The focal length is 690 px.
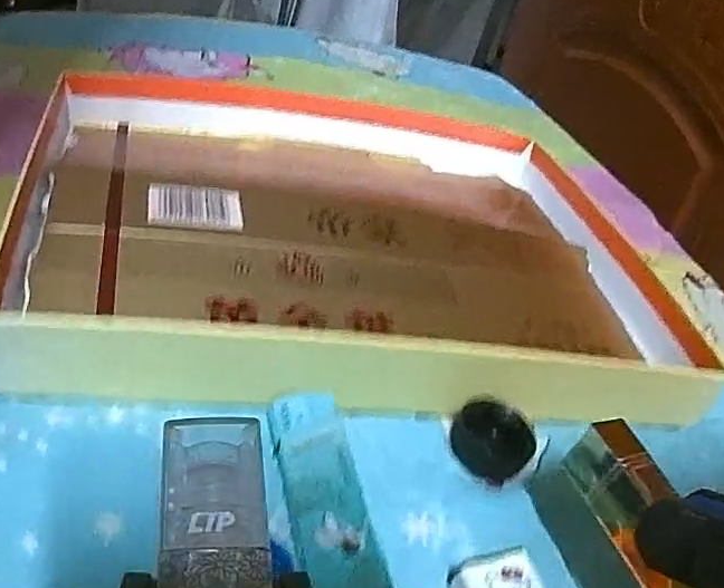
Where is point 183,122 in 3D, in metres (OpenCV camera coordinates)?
(-0.099, -0.102, 0.381)

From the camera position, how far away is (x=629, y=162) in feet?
3.048

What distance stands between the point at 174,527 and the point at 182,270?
6.64 inches

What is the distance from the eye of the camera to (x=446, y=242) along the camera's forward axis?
1.115ft

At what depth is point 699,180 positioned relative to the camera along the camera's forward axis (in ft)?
2.580

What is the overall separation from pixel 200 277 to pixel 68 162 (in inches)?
4.27

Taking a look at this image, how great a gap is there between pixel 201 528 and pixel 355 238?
220 mm

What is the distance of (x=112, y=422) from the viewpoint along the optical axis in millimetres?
198

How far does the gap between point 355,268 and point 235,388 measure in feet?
0.336

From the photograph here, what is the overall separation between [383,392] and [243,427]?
10.4 cm

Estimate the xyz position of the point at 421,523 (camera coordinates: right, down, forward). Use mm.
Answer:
(20, 69, 202)

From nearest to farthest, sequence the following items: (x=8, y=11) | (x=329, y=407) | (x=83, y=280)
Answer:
(x=329, y=407), (x=83, y=280), (x=8, y=11)

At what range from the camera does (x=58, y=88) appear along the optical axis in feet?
1.072

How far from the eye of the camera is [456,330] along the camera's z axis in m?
0.287

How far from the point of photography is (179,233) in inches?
11.10

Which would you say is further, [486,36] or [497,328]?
[486,36]

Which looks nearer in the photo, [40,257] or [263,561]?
[263,561]

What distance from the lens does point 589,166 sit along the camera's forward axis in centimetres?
56.6

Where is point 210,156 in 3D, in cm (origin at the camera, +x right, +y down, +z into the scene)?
(-7.8, -7.5, 35.6)

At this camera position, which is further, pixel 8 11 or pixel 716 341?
pixel 8 11

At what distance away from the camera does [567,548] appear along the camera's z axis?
200mm

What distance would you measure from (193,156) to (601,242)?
0.745 feet

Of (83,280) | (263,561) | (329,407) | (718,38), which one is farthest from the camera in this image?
(718,38)
